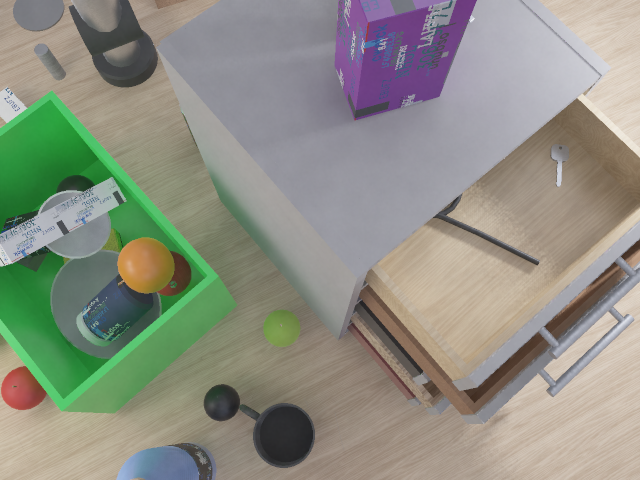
I'd like the distance from the camera to the mug seen at column 282, row 434. In centimetres, please. Answer: Approximately 99.6 cm.
Please tell me whether the key seen at column 559, row 158 or the cylinder seen at column 49, row 61 is farther from the camera. Answer: The cylinder.
Estimate the camera's range to the jar seen at column 112, row 312. In centimetres, please. Answer: Approximately 95.1 cm.
Is it more than 40 cm from the camera to the spot at pixel column 222, row 296? Answer: Yes.
camera to the spot at pixel column 212, row 474 distance pls
In centimetres, please. Answer: Approximately 94.6 cm.
What's the camera's distance to the spot at pixel column 206, row 189 (centimetres)? Answer: Approximately 111.4 cm.
In this picture, how far from the camera is the spot at pixel column 446, row 437 (centimetres)? Answer: Approximately 100.1 cm.
